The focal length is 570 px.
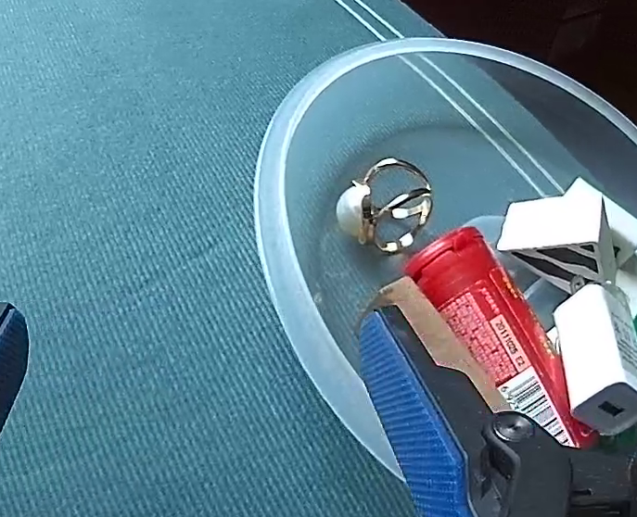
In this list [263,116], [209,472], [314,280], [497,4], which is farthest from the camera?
[497,4]

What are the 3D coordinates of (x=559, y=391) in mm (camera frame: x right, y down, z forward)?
(80, 45, 173)

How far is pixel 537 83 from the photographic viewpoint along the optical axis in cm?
28.2

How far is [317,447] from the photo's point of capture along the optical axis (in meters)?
0.176

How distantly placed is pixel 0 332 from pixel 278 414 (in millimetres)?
101

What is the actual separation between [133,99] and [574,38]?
3.905ft

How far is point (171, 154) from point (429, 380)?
163 mm

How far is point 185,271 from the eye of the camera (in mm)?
198

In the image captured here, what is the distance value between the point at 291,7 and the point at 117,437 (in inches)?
10.01

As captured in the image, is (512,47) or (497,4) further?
(512,47)

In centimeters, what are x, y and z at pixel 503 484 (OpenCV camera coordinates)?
(2.9, 3.5, 8.0)

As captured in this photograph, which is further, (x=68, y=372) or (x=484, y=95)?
(x=484, y=95)

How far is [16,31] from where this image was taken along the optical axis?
0.244m

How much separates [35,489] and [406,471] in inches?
4.30

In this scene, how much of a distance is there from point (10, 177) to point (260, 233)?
0.347ft

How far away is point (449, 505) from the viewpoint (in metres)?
0.079

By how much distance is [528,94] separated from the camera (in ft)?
0.973

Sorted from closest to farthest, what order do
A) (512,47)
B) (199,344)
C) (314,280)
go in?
(199,344) < (314,280) < (512,47)

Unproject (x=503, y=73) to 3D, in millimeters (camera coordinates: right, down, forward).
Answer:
(103, -94, 286)

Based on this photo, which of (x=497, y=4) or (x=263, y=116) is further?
(x=497, y=4)

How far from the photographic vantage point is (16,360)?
0.104 meters

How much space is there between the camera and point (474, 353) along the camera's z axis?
183mm

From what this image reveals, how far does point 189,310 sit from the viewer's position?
190mm
